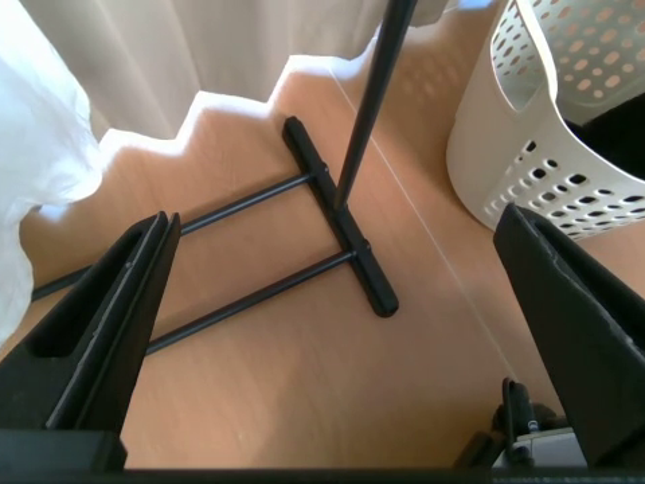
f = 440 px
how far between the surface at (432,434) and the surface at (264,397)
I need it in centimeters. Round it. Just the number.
28
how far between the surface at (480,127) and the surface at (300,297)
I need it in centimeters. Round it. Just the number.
40
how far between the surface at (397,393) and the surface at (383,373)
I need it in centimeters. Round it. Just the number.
4
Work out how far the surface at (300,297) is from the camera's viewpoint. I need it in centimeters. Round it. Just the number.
77
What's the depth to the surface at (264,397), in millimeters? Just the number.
711
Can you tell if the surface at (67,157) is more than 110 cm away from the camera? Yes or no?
no
